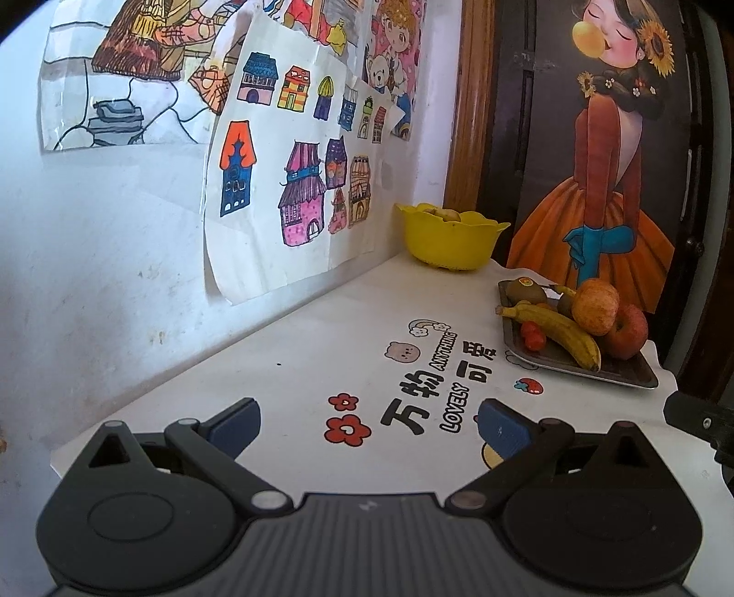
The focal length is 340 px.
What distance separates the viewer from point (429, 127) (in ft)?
2.201

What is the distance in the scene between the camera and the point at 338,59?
314 millimetres

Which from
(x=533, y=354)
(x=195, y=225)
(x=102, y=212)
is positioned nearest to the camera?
(x=102, y=212)

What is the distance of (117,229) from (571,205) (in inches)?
40.62

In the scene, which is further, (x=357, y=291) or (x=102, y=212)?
(x=357, y=291)

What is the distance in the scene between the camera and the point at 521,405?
0.864 ft

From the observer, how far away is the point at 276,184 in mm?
299

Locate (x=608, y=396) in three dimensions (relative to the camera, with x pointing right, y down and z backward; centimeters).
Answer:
(24.6, 7.8, -28.0)

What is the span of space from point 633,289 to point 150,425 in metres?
1.220

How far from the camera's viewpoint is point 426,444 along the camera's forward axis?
0.217 meters

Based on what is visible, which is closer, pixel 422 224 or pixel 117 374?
pixel 117 374

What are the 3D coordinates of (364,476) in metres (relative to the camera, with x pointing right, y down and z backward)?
(-0.003, 0.093, -0.188)

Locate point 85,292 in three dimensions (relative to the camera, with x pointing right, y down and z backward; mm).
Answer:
(-173, -17, -153)

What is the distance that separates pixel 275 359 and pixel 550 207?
895mm

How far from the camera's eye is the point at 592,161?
75.1 centimetres

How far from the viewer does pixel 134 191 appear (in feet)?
0.551

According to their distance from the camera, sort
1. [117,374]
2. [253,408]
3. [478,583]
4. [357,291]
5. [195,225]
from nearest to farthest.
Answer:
[478,583]
[253,408]
[117,374]
[195,225]
[357,291]

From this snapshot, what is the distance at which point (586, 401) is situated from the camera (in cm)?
27.2

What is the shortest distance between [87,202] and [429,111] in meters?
0.721

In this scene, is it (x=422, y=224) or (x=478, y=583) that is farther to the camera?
(x=422, y=224)

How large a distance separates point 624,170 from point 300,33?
978 millimetres

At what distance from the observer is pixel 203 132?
20.1 cm

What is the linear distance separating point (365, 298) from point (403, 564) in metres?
0.409
